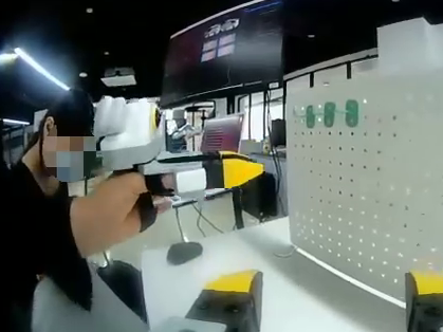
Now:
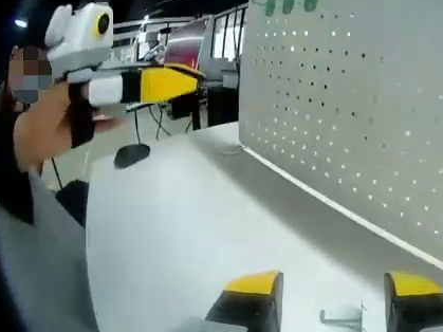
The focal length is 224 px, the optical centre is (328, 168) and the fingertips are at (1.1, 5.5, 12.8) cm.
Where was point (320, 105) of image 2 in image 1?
[362, 199]
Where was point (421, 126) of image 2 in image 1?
out of view
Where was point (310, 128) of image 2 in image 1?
[354, 220]
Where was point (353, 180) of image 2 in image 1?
[396, 259]
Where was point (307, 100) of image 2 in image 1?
[349, 196]
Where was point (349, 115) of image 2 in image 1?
[388, 206]
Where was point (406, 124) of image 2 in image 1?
[439, 205]
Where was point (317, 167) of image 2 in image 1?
[364, 253]
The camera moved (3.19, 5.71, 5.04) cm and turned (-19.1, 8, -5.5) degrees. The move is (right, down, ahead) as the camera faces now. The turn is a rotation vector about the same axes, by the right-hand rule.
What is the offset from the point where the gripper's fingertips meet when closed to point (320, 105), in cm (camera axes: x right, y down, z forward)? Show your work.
In image 1: (362, 199)
Lens distortion: too large to triangulate
Estimated depth ≈ 30.8 cm
Right of the camera ≈ -1.1 cm
Down from the camera ≈ -8.9 cm
From the fingertips = (right, down, depth) − fingertips = (-1.1, -8.9, 30.8) − (1.1, 5.5, 12.8) = (-2.2, -14.4, 18.0) cm
Would closing now pinch that exact spot? no
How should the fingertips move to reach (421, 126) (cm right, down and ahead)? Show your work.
In image 1: out of view, so can't triangulate
Estimated depth ≈ 22.7 cm
Right of the camera ≈ 10.1 cm
Down from the camera ≈ -4.6 cm
From the fingertips = (right, down, depth) − fingertips = (10.1, -4.6, 22.7) − (1.1, 5.5, 12.8) = (9.0, -10.1, 9.9) cm
Would closing now pinch that exact spot? no
